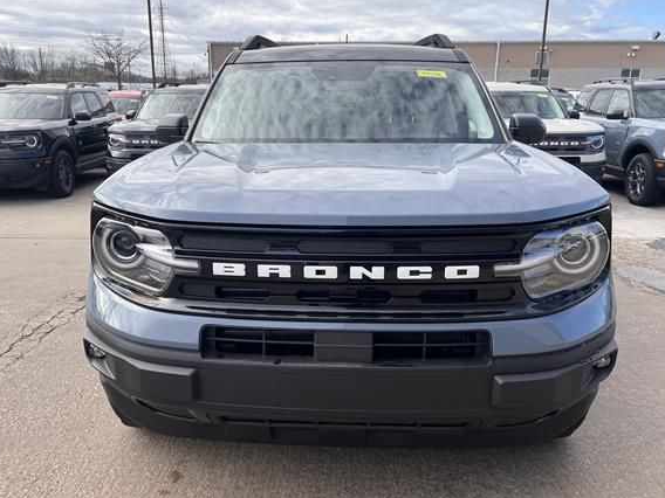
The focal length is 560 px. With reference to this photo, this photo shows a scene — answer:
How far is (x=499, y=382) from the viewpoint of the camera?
6.00ft

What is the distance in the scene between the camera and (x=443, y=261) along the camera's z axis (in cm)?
186

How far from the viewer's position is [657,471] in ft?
8.40

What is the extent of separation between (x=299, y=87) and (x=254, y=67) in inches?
16.7

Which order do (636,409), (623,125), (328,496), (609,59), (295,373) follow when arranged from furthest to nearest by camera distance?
(609,59) → (623,125) → (636,409) → (328,496) → (295,373)

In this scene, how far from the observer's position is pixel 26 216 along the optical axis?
26.4ft

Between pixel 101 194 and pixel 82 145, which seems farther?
pixel 82 145

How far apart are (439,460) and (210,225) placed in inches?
62.0

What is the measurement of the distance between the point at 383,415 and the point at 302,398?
278mm

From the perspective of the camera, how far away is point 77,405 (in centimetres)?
304

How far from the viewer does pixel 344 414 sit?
1883mm

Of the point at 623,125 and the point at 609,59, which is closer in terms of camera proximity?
the point at 623,125

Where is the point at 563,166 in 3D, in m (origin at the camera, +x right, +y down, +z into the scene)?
(1.02, -0.37, 2.49)

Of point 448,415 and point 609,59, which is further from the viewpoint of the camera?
point 609,59

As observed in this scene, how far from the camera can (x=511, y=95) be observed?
405 inches

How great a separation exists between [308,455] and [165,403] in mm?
923

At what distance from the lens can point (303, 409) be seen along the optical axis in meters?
1.88

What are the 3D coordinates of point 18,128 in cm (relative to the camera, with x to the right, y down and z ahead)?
(-498, -192, 870)

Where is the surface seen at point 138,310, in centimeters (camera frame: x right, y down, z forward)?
(-68, 22, 195)

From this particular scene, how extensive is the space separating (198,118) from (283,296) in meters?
1.81

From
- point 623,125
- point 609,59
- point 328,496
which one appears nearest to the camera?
point 328,496

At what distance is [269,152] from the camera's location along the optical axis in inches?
105

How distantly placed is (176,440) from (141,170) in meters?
1.31
